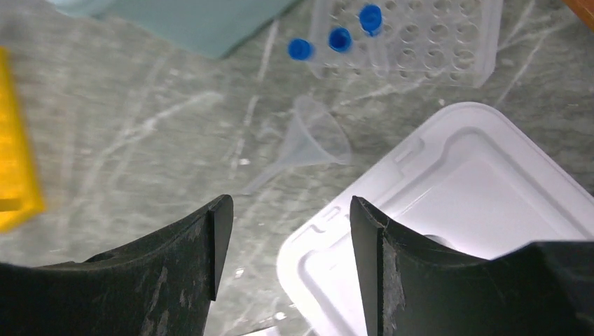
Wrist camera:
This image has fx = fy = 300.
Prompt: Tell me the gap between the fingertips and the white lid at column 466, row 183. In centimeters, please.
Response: 14.2

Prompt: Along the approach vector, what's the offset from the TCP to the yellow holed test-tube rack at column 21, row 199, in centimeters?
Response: 11.4

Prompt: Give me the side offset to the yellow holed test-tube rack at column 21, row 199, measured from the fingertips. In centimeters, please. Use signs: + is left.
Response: +32.3

